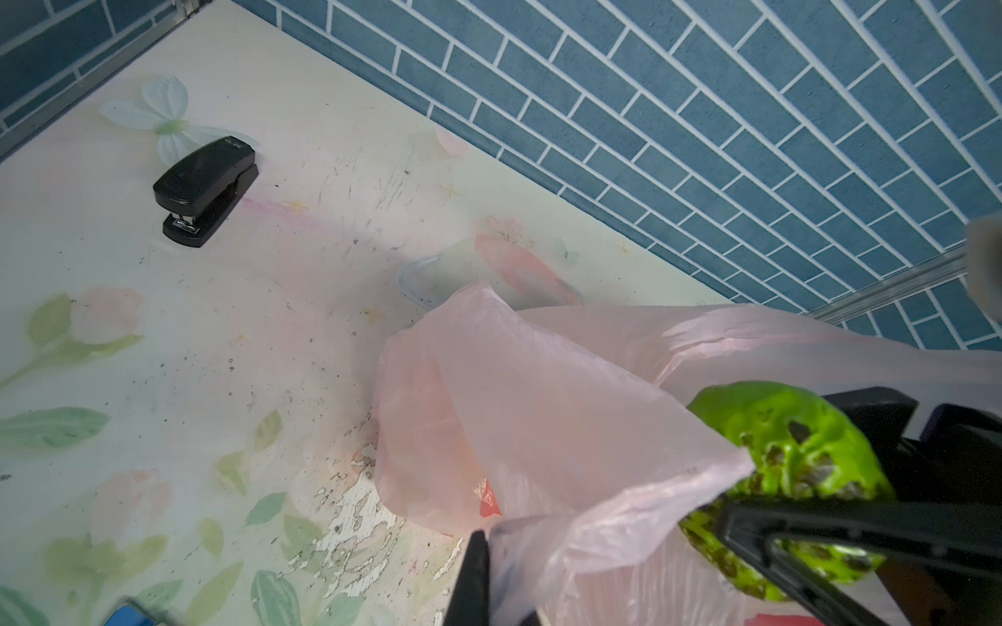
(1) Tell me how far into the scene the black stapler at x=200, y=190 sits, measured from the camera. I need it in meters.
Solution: Maybe 0.287 m.
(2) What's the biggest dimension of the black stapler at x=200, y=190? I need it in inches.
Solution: Maybe 4.1 in.
